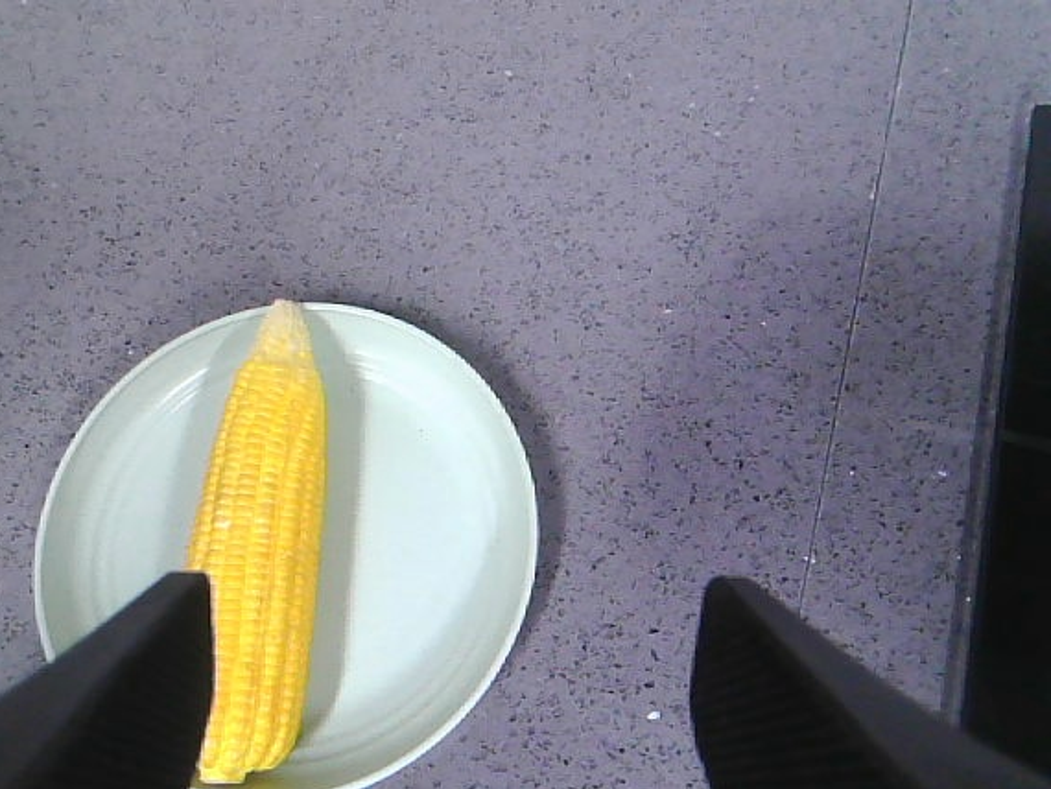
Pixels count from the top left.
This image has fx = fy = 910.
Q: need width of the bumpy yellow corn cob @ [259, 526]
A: Approx. 4.5 cm
